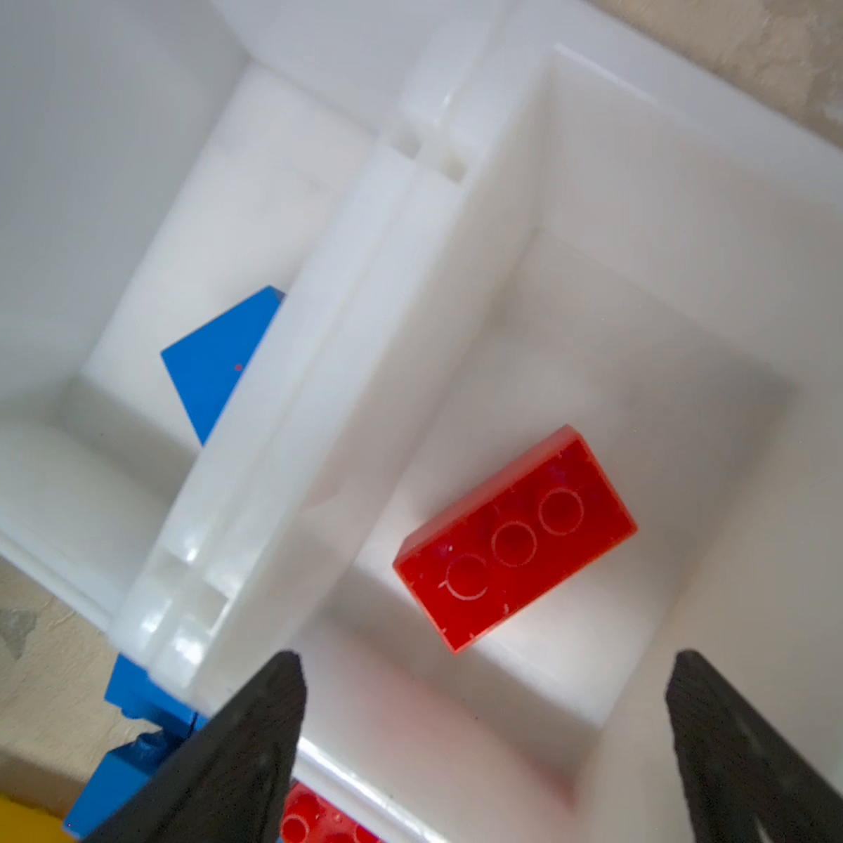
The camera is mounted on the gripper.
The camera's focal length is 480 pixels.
If the arm reached for the image centre instead of the blue lego seen at <206, 361>, which way would it be off from the blue lego seen at <206, 361>, right or left? right
Horizontally speaking, is the red lego seen at <544, 516> between the blue lego seen at <206, 361> and the right edge of the image? yes
Which is nearer to bumping into the bottom border of the picture: the red lego seen at <544, 516> or the blue lego seen at <206, 361>? the red lego
